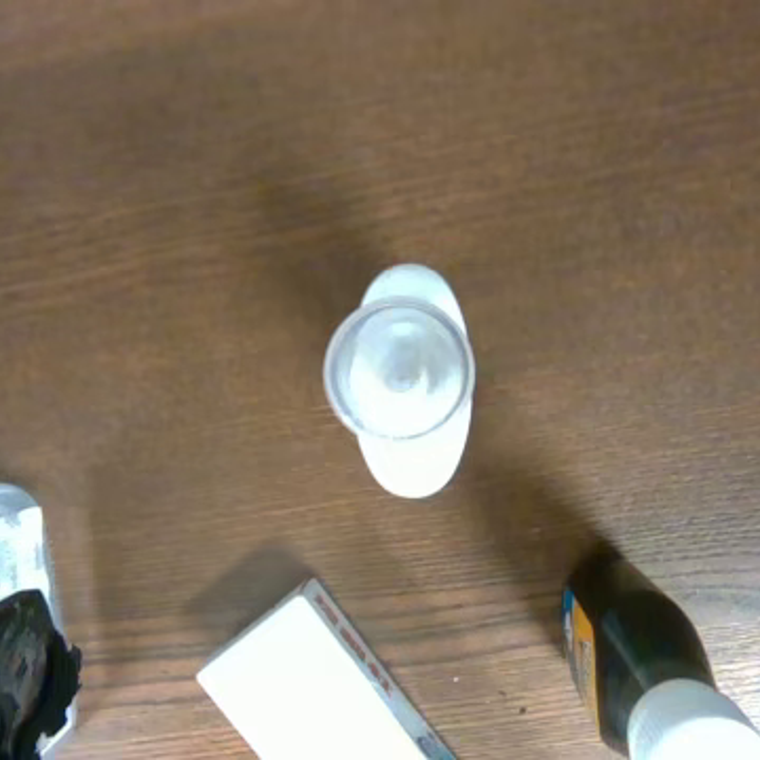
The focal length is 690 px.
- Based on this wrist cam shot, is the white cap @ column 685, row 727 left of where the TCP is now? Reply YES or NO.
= NO
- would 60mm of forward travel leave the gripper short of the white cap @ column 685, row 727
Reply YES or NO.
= NO
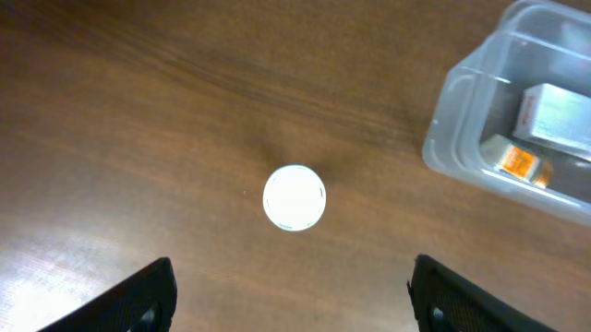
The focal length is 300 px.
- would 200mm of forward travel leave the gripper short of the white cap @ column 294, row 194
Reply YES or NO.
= NO
